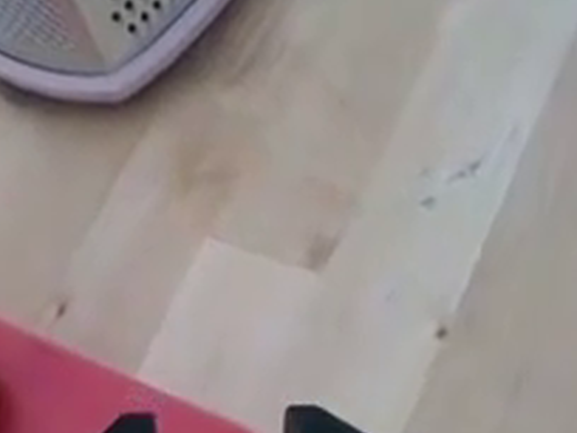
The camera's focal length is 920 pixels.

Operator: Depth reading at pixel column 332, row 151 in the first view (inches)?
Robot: 14.4
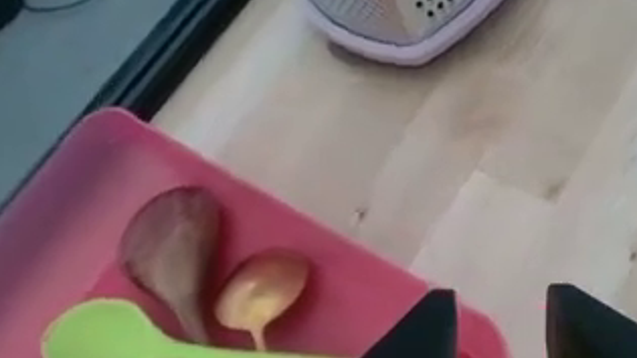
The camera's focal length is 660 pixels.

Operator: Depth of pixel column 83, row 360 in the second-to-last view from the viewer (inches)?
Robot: 13.2
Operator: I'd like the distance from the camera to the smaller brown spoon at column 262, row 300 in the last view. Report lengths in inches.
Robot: 13.1
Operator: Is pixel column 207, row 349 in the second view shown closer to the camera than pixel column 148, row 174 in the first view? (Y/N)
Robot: Y
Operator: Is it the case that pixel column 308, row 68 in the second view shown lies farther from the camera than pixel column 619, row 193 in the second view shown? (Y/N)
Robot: Y
